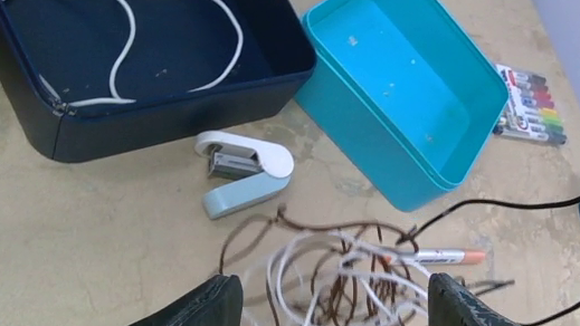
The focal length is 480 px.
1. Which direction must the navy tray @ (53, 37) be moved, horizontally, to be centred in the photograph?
Right.
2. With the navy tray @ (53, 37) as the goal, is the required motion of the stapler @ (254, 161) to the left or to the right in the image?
Left.
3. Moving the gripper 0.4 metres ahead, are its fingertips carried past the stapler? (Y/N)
Y.
